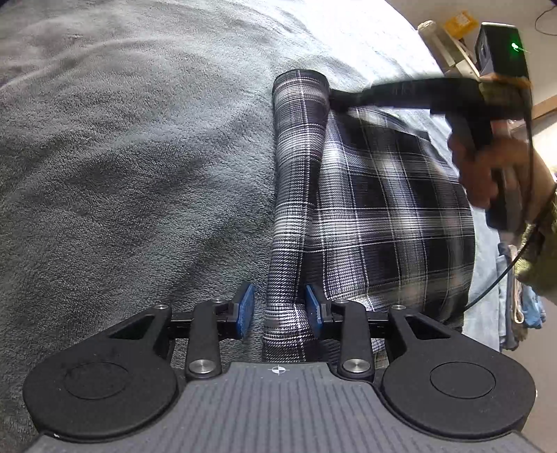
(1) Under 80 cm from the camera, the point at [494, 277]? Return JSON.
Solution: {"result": true}
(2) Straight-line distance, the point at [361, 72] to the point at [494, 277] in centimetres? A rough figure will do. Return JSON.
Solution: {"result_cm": 52}
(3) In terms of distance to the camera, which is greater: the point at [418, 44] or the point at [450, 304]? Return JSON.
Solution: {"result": "point at [418, 44]"}
